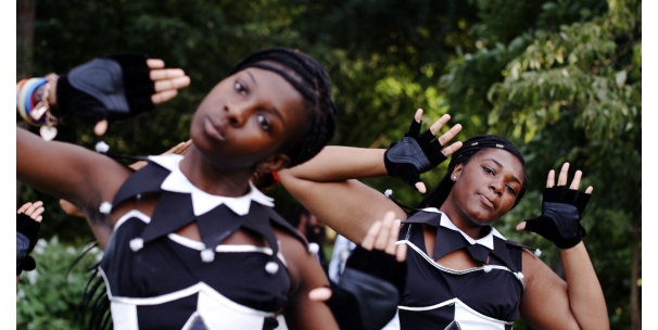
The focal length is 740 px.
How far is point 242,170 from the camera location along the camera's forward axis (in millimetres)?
2342

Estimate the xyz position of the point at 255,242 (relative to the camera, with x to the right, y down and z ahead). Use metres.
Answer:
(-0.23, 0.24, 2.33)

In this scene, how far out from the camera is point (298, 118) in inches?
90.3

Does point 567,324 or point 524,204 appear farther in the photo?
point 524,204

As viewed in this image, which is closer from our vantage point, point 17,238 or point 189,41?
point 17,238

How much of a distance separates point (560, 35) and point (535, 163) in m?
1.17

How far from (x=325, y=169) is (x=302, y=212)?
420 centimetres

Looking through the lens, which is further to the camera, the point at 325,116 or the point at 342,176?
the point at 342,176

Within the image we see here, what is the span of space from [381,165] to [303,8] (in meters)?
12.9

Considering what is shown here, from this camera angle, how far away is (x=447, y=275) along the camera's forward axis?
312cm

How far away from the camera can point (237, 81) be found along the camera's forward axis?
88.4 inches

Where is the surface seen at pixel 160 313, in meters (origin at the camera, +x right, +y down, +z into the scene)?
(-0.50, 0.44, 2.19)

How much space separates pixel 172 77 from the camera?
2303mm

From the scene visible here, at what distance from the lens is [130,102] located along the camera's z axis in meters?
2.25

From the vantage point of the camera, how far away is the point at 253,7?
16.2m

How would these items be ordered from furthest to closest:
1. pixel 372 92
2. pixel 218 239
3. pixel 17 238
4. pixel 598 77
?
pixel 372 92, pixel 598 77, pixel 17 238, pixel 218 239

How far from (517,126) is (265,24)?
368 inches

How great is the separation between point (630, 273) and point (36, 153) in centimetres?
673

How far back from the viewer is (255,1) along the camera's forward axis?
16.3 meters

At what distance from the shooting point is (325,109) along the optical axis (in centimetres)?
240

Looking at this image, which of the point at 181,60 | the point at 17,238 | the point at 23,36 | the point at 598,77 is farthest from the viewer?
the point at 181,60

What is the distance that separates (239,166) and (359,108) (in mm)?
15416

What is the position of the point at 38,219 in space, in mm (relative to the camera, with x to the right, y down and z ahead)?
(-1237, 234, 3148)
